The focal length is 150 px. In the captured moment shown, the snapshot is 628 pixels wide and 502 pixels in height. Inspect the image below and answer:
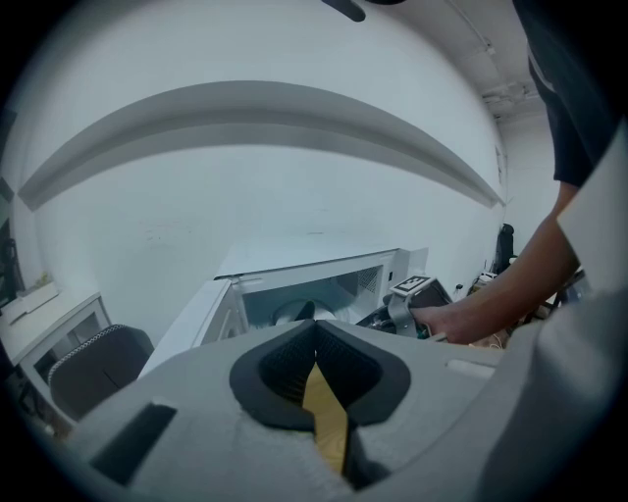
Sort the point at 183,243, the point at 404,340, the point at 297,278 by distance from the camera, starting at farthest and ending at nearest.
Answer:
the point at 183,243, the point at 297,278, the point at 404,340

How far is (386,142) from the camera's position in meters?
0.64

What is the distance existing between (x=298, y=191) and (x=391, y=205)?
48.3cm

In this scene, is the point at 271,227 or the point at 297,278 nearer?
the point at 297,278

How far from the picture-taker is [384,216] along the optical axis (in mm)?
701

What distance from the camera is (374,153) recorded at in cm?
63.0

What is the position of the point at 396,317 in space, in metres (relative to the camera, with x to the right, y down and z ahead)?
(0.117, 0.098, 0.186)

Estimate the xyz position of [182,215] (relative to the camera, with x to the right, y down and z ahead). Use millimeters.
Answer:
(-493, -126, 433)

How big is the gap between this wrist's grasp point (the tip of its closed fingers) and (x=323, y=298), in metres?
0.40

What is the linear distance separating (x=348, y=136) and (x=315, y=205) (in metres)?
0.37

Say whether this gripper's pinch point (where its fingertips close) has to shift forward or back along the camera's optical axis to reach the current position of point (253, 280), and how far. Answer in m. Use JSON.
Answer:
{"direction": "forward", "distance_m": 0.082}

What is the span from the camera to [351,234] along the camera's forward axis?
656 mm

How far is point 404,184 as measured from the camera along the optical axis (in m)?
0.72

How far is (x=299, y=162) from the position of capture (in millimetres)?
536

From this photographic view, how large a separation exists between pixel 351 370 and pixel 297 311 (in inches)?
14.95

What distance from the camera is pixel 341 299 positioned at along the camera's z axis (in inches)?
18.39

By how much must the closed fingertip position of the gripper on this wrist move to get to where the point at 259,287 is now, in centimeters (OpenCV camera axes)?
(-8.6, 0.1, 8.8)

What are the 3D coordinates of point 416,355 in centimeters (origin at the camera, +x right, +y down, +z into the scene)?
(4.9, 5.1, 5.4)

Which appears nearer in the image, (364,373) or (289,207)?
(364,373)

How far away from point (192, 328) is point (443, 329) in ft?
0.88

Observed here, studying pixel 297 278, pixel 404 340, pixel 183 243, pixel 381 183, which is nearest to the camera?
pixel 404 340

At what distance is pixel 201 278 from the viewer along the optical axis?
489mm

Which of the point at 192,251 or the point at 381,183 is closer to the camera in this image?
the point at 192,251

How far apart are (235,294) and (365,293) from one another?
0.31m

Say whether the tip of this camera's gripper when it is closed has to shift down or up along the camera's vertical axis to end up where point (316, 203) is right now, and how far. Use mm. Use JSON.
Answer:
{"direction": "up", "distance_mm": 239}

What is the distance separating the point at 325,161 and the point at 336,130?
0.17 m

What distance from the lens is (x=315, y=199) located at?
0.58 m
